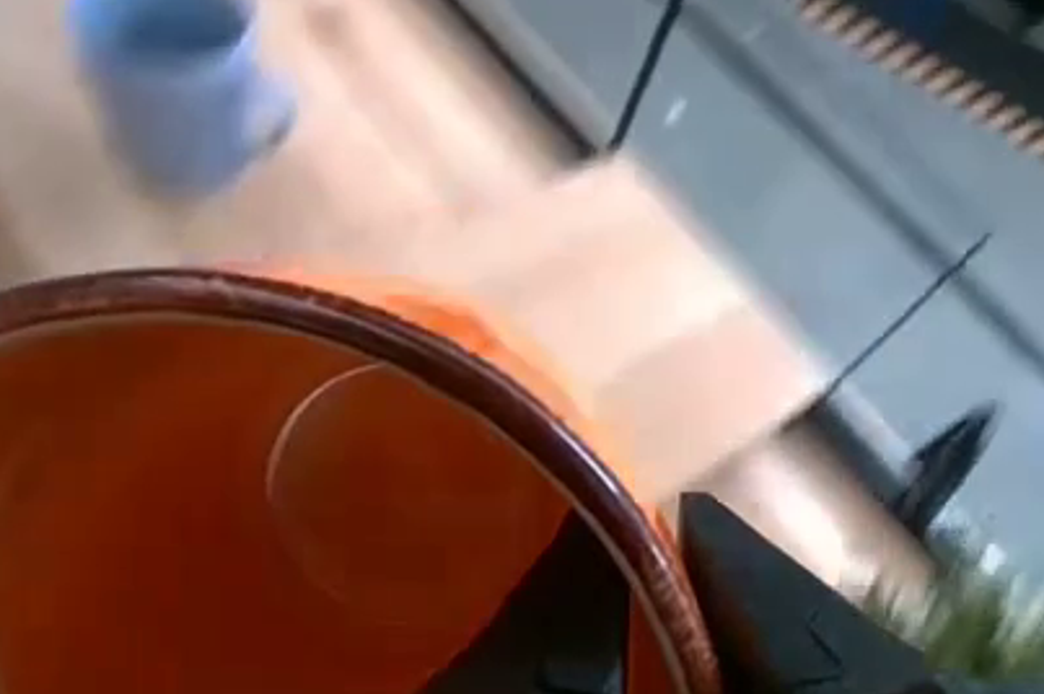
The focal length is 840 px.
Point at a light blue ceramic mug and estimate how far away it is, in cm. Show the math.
Pixel: (198, 112)
Endpoints: (99, 104), (254, 39)
Size in the image = √((254 - 99)² + (104 - 39)²) = 168 px
True size ≈ 8.7 cm
Depth = focal length × true size / size in the image = 840 × 8.7 / 168 = 43.5 cm
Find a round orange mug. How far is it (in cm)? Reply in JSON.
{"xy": [180, 490], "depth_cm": 14.8}
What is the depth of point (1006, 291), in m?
1.882
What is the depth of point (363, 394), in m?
0.160
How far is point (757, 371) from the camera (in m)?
0.470
